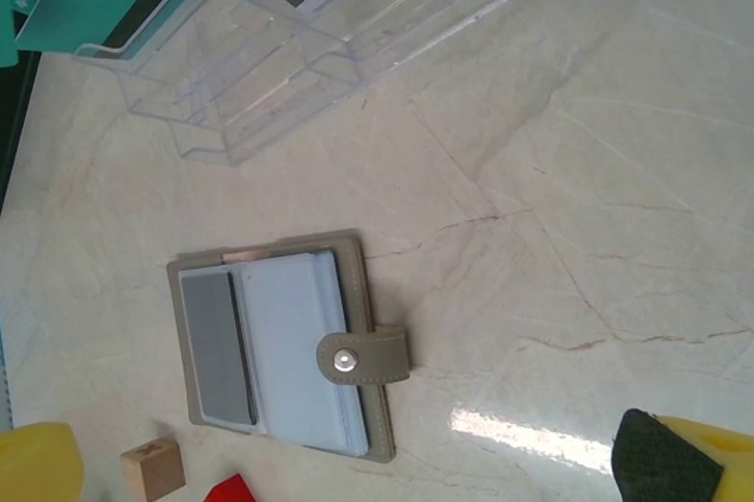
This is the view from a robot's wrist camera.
Question: Looking at a transparency of this image from its reverse side, is the small wooden cube at <151, 466> to the left or right?
Answer: right

Question: Which sideways error, right or left from the camera's view, does the gripper have when the small wooden cube at <151, 466> is the reference?
Answer: right

